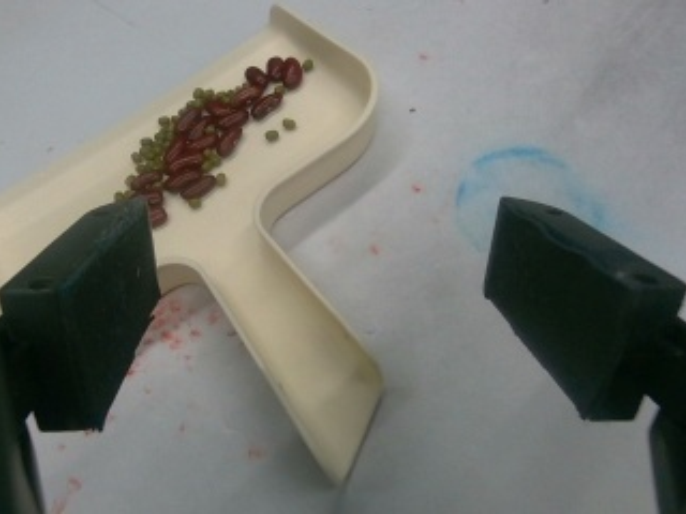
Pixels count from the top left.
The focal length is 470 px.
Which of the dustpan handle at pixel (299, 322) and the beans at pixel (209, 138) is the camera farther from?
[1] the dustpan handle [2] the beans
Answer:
2
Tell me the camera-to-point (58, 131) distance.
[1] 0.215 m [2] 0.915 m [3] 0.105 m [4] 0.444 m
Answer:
1
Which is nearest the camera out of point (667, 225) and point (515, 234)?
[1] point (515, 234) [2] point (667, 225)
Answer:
1
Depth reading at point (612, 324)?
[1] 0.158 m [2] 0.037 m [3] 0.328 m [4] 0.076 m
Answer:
4
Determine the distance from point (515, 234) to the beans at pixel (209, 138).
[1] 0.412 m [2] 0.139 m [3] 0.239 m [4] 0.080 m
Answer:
2
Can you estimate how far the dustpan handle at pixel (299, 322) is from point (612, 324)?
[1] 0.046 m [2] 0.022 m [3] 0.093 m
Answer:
3
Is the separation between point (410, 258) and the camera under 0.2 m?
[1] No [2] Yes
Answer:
2
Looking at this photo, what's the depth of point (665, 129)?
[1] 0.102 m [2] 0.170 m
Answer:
2
